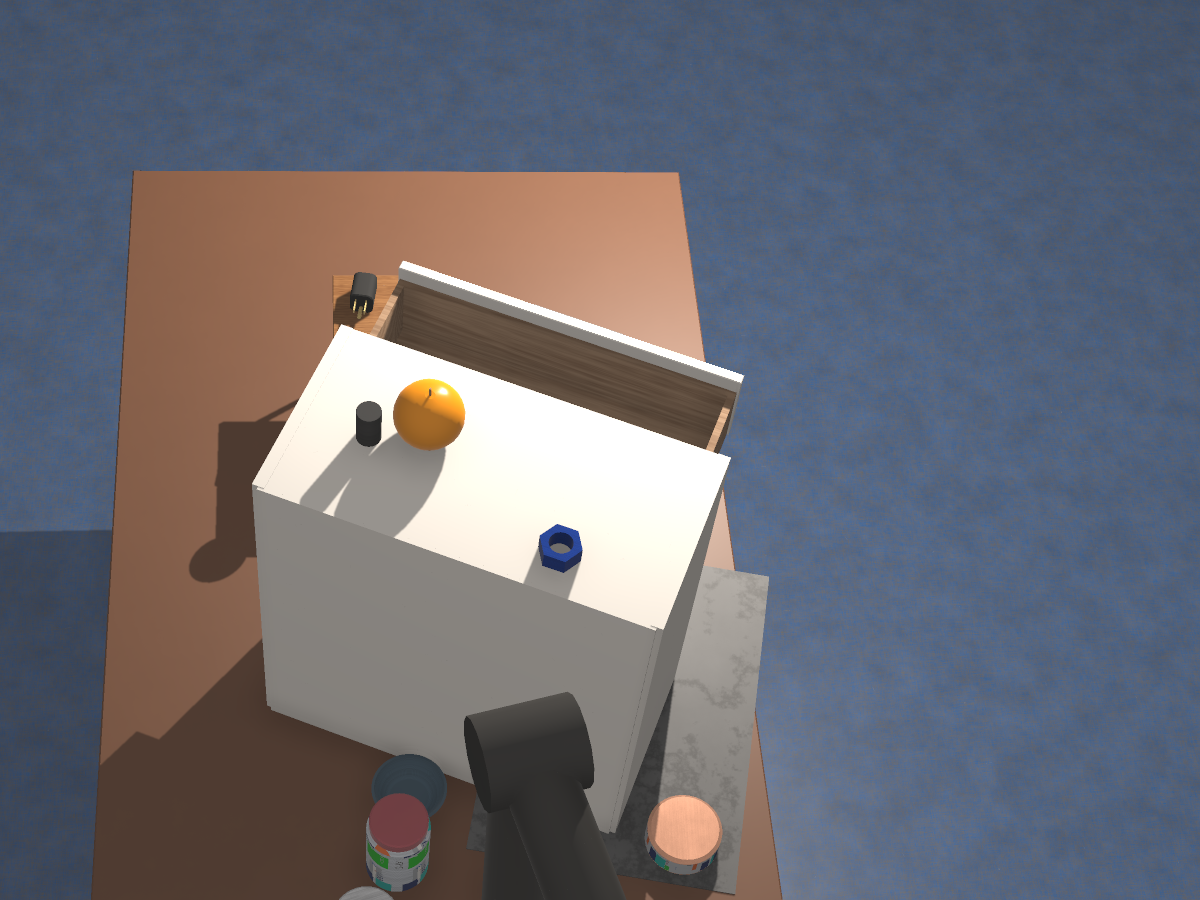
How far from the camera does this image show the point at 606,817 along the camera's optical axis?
234.5cm

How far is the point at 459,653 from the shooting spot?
2.170m

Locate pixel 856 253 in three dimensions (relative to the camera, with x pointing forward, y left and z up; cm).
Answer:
(411.3, -50.3, 38.6)

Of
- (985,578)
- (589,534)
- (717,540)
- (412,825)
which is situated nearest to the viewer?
(589,534)

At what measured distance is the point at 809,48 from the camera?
14.553 ft

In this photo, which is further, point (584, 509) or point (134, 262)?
point (134, 262)

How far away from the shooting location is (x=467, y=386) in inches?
84.73

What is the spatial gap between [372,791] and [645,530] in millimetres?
509

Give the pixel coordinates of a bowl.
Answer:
(411, 780)

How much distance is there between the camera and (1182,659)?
143.34 inches

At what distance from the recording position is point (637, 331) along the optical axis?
2.803 metres

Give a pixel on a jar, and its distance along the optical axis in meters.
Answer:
(397, 842), 2.221 meters

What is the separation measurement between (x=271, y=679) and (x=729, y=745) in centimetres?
53.7

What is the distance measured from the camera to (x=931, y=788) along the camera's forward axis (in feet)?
11.314

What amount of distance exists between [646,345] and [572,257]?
66.5 centimetres

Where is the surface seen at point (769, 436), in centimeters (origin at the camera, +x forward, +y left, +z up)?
(383.4, -31.0, 2.5)

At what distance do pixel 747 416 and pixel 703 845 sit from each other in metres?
1.605

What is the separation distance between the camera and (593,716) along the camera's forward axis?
2.177m

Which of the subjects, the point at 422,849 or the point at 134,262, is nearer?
the point at 422,849
